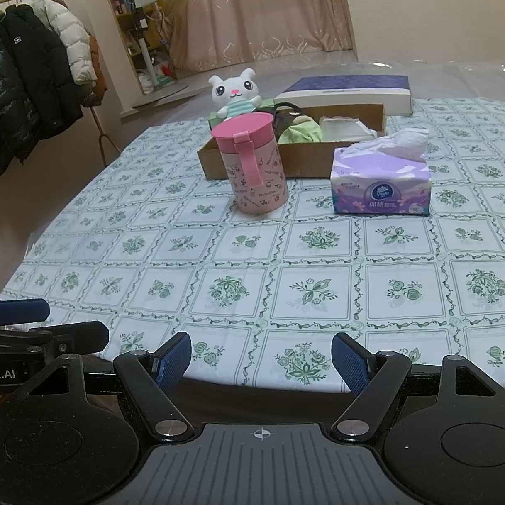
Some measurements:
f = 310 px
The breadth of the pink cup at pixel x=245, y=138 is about 82 mm.
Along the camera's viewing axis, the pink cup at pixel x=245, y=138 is 384 mm out.
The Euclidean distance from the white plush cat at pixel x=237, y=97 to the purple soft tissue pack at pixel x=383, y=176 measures 520 mm.
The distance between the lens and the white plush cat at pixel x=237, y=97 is 716 mm.
